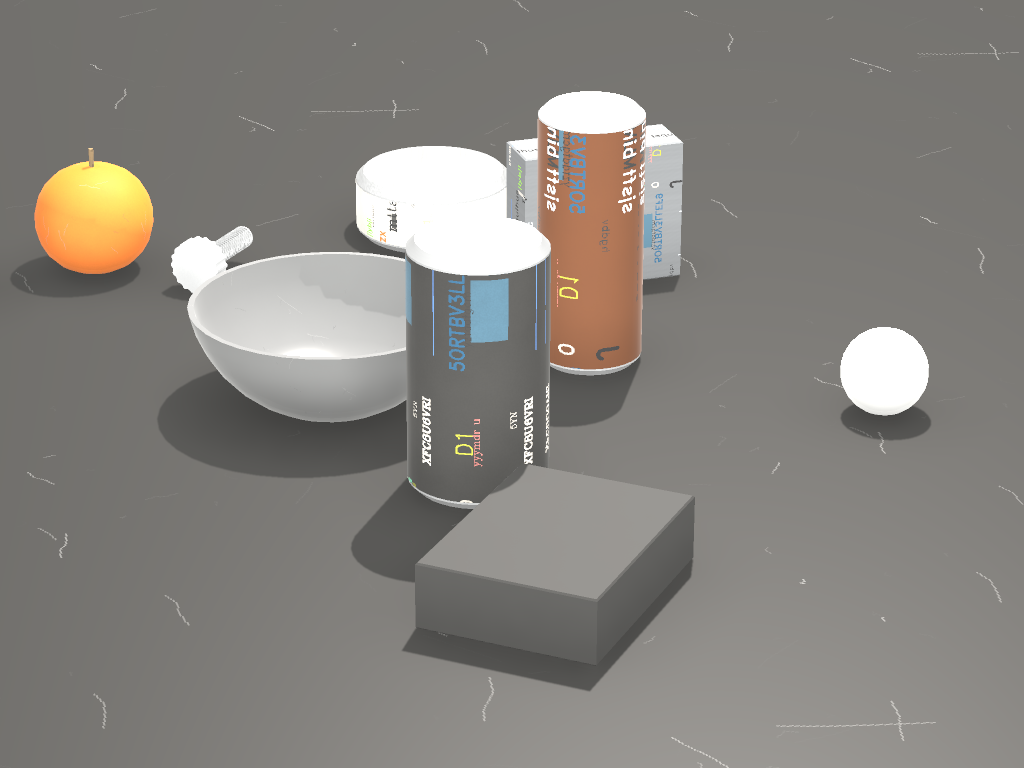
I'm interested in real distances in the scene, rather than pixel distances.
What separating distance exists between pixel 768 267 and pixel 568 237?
19.9cm

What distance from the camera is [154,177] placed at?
200.3 centimetres

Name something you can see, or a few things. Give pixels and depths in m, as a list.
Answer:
- can [476,355]: 1.568 m
- ball [884,371]: 1.675 m

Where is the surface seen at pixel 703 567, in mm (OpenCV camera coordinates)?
(85, 81, 1549)

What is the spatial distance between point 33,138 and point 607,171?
494mm

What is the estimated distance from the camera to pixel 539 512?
152.8 centimetres

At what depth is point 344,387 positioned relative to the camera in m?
1.649

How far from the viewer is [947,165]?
202.7 cm

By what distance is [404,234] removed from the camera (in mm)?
1888

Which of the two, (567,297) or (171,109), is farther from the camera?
(171,109)

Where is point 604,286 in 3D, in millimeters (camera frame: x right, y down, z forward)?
(46, -48, 1722)

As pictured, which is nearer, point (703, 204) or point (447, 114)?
point (703, 204)

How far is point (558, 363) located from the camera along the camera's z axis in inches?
68.62

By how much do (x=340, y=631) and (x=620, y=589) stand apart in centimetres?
12.2

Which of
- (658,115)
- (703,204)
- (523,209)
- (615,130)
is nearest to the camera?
(615,130)

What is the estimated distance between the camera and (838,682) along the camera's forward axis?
1.452m

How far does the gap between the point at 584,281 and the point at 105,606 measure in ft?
1.085

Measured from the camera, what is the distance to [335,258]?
176.0cm
